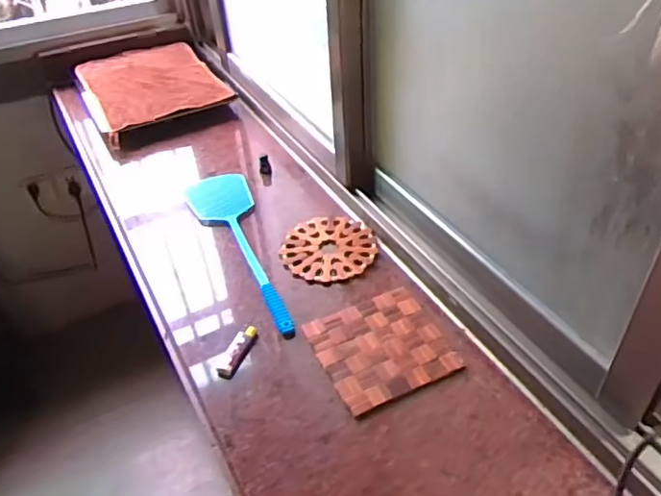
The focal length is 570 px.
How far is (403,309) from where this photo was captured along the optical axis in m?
0.86

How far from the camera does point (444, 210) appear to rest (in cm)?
88.2

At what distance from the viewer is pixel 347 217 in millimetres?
1035

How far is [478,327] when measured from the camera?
2.681ft

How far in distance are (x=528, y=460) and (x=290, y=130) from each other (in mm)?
832

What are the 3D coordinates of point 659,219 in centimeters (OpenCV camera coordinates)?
(31.3, -2.7, 52.4)

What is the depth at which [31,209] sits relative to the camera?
1937 mm

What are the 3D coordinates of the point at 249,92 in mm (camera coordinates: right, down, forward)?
(-190, -366, 1359)

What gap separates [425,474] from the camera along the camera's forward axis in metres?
0.66

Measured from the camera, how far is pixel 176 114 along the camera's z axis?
134.6 cm

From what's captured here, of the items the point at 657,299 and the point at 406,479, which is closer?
the point at 657,299

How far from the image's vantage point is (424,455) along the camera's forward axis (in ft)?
2.25

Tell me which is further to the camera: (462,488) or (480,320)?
(480,320)

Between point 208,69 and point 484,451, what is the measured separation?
4.069 feet

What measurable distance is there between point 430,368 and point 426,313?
0.10 meters

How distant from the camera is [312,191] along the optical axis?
1.18 meters

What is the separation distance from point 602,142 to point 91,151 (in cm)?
183.6

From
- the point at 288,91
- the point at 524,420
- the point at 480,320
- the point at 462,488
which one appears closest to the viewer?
the point at 462,488

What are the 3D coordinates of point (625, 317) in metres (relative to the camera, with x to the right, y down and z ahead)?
(0.323, 0.076, 0.603)

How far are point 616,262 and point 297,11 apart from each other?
113.7 centimetres

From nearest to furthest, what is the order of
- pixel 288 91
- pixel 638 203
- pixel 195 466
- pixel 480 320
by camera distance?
1. pixel 638 203
2. pixel 480 320
3. pixel 288 91
4. pixel 195 466

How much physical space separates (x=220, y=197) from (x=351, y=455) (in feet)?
2.05

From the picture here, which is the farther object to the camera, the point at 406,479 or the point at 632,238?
the point at 406,479
